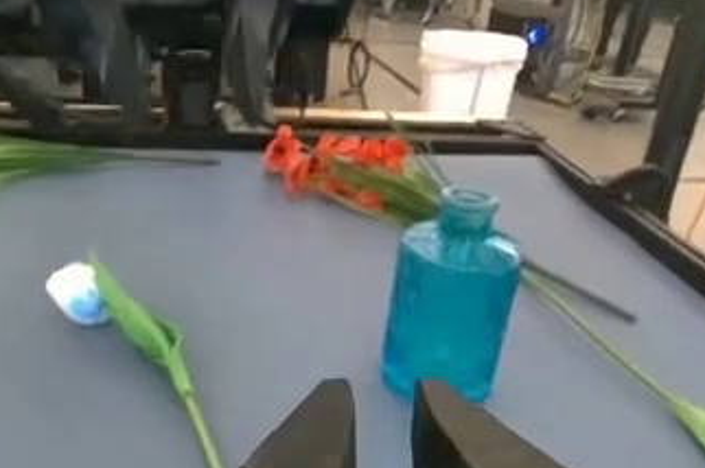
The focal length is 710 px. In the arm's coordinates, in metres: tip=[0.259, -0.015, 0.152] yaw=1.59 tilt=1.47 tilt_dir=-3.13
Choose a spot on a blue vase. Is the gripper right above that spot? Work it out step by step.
Blue vase: pixel (456, 259)
Spot straight below the gripper: below the picture
Gap right in the picture ≈ 0.062 m
Gap up in the picture ≈ 0.231 m
Picture right, in the arm's axes = (cos(yaw), sin(yaw)) = (cos(1.59), sin(1.59)) = (-0.019, 1.000)
Picture up, in the arm's axes = (-sin(yaw), cos(yaw)) = (-1.000, -0.019)
Move = gap right * picture right + gap up * picture up = 0.062 * (-0.019, 1.000) + 0.231 * (-1.000, -0.019) = (-0.232, 0.058) m
Target = tip + move = (0.259, -0.015) + (-0.232, 0.058) = (0.027, 0.043) m
Length of the move = sqrt((-0.232)^2 + 0.058^2) = 0.239 m
Lined up (within 0.02 m)? 0.239 >= 0.02, so no
